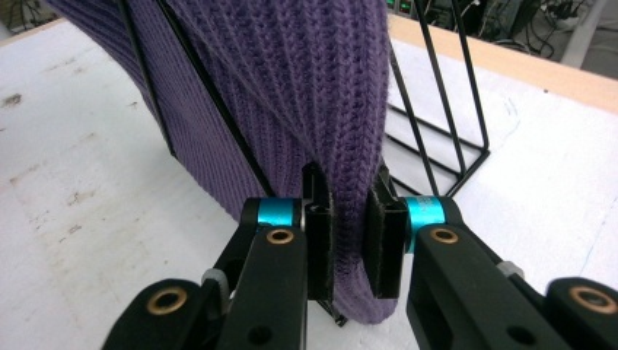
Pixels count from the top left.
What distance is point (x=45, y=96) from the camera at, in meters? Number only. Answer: 0.351
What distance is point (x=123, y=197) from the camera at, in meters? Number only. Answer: 0.243
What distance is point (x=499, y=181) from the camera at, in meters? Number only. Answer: 0.213
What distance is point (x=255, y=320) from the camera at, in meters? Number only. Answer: 0.053
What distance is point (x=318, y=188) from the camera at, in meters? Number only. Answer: 0.096
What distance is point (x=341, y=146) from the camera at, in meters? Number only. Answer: 0.087
